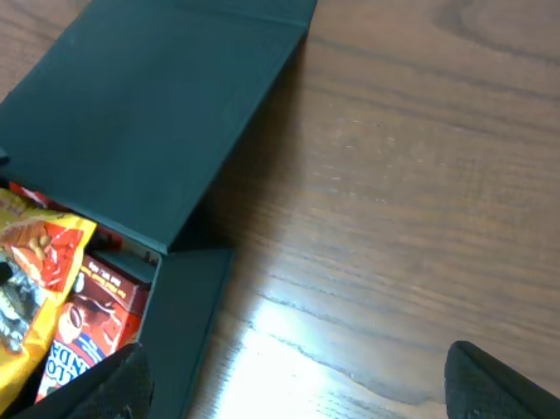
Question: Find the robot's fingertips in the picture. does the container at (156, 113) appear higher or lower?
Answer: higher

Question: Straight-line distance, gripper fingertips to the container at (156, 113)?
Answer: 9.0 inches

